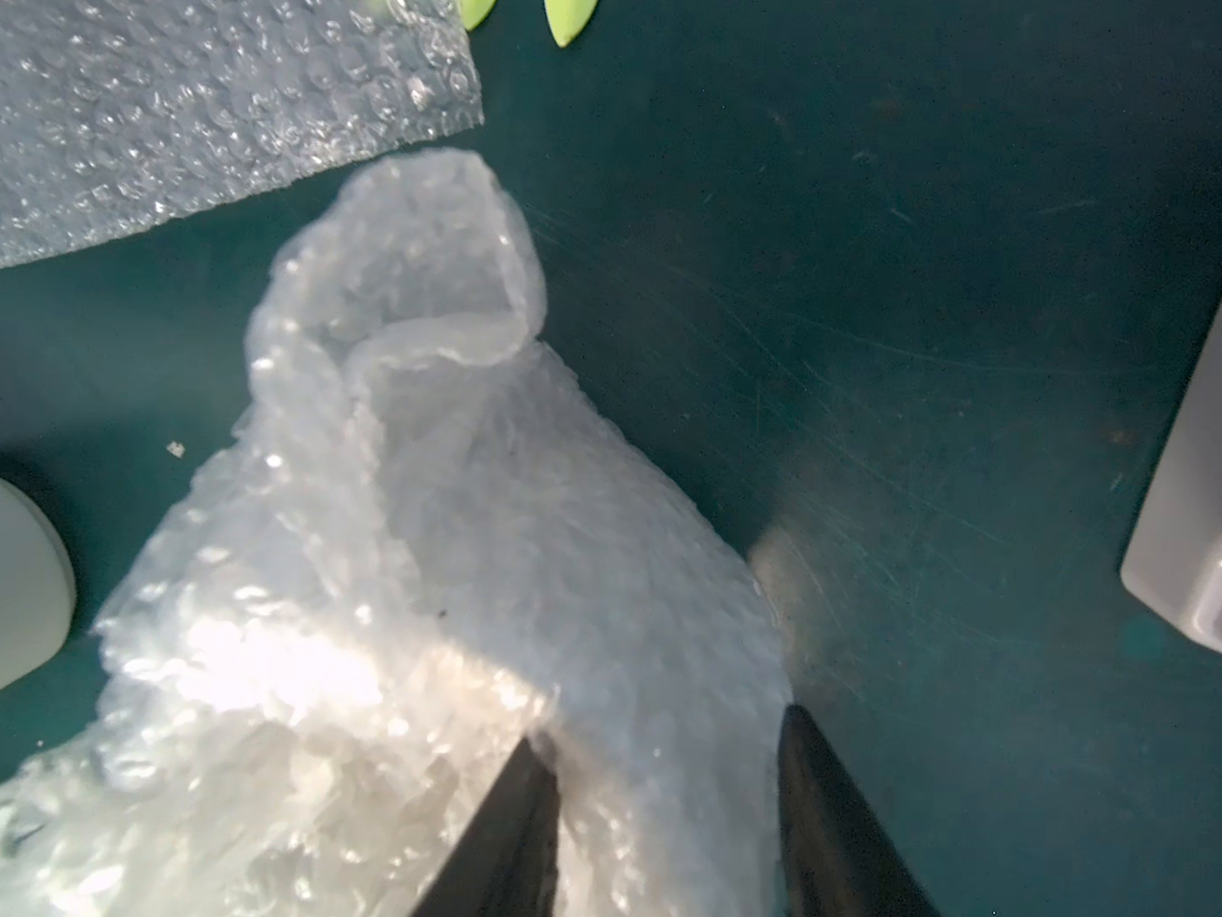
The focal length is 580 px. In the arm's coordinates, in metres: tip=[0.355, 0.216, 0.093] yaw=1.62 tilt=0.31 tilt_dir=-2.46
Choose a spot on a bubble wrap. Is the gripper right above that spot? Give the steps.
Bubble wrap: at (75, 88)
Spot straight below the gripper: (656, 767)
Gap right in the image ≈ -0.193 m
Gap up in the image ≈ 0.127 m
Image right, in the arm's axes = (cos(yaw), sin(yaw)) = (cos(1.62), sin(1.62)) = (-0.049, 0.999)
Image up, in the arm's axes = (-sin(yaw), cos(yaw)) = (-0.999, -0.049)
Move = gap right · image right + gap up · image up = -0.193 · (-0.049, 0.999) + 0.127 · (-0.999, -0.049) = (-0.117, -0.199) m
Goal = tip + move = (0.355, 0.216) + (-0.117, -0.199) = (0.238, 0.017) m
Distance to move = √((-0.117)² + (-0.199)²) = 0.231 m
Lined up (within 0.02 m)? 0.231 ≥ 0.02, so no
